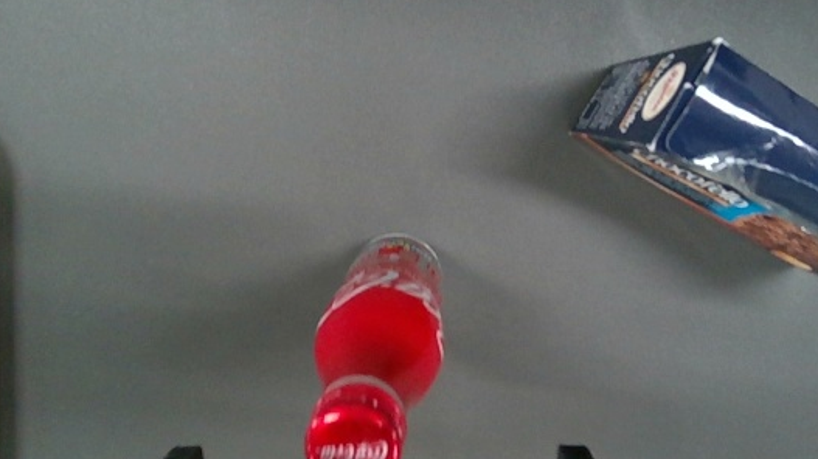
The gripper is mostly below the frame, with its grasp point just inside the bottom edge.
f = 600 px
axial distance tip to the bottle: 6 centimetres.
